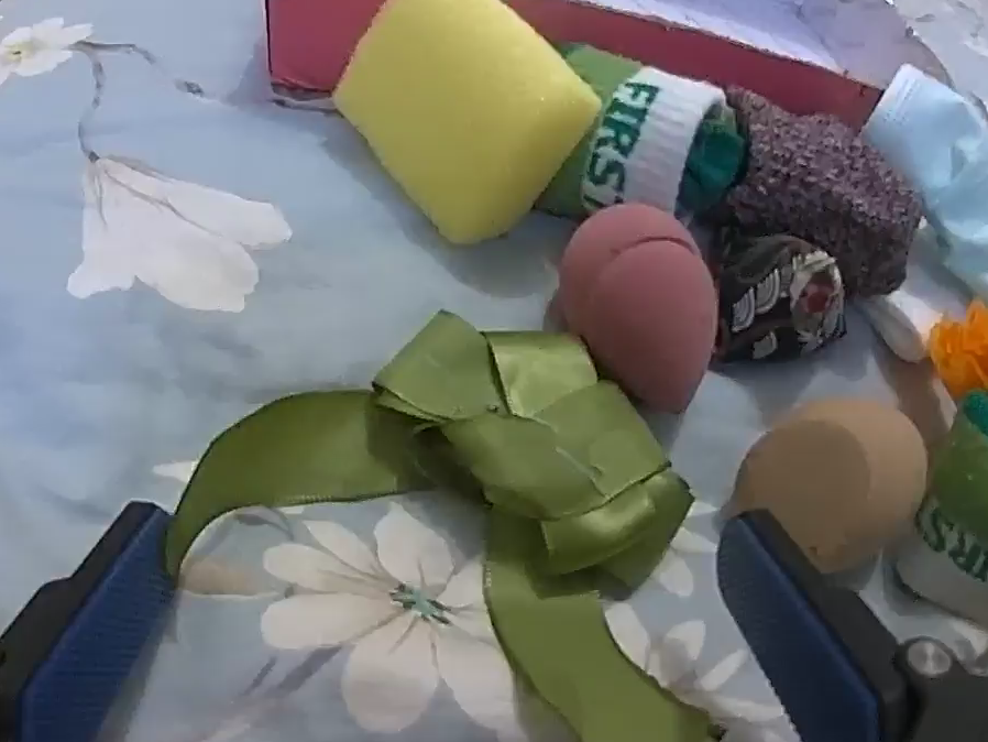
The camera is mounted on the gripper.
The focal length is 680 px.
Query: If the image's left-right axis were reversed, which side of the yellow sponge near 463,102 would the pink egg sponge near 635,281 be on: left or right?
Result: left
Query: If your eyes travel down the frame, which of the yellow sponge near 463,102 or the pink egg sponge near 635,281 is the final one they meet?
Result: the pink egg sponge
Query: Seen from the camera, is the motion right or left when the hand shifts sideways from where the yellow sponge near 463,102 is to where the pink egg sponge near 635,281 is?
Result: right
